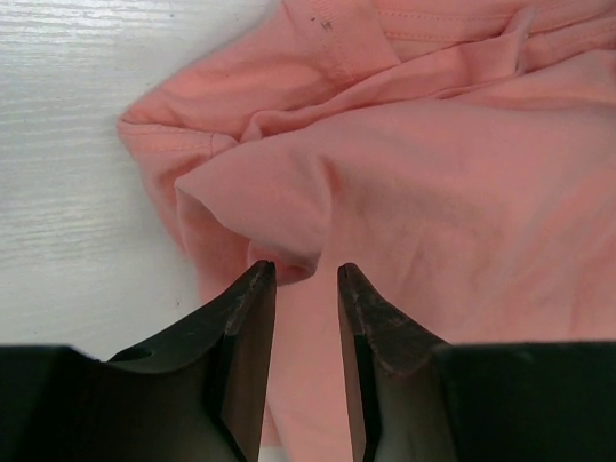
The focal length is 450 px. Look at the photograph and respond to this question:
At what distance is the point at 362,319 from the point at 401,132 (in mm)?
88

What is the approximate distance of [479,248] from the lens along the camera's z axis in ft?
0.584

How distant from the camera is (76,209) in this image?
0.176 m

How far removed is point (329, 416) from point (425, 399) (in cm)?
18.3

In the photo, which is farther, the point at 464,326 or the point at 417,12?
the point at 464,326

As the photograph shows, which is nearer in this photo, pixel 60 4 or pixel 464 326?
pixel 60 4

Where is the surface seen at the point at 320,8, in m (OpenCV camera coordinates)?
(0.005, -0.080, 0.159)

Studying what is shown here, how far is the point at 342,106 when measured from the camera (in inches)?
6.80

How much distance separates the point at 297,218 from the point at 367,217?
31mm

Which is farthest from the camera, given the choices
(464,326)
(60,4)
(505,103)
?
(464,326)

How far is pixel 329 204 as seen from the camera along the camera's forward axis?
0.159 m

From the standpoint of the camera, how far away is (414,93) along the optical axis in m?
0.179

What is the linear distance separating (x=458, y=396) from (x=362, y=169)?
0.423ft

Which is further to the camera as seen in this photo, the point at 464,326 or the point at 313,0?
the point at 464,326

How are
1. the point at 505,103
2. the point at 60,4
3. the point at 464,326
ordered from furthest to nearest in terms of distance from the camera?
1. the point at 464,326
2. the point at 505,103
3. the point at 60,4

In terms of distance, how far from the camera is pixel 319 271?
7.03 inches

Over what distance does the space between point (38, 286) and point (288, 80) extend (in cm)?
12.9

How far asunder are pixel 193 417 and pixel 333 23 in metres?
0.145

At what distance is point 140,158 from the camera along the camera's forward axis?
0.163m

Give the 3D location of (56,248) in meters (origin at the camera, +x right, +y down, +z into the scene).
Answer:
(-0.099, 0.007, 0.179)

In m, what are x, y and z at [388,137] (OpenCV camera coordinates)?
(0.029, -0.033, 0.158)

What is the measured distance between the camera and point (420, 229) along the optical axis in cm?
17.3

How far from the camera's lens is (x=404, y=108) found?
163 mm
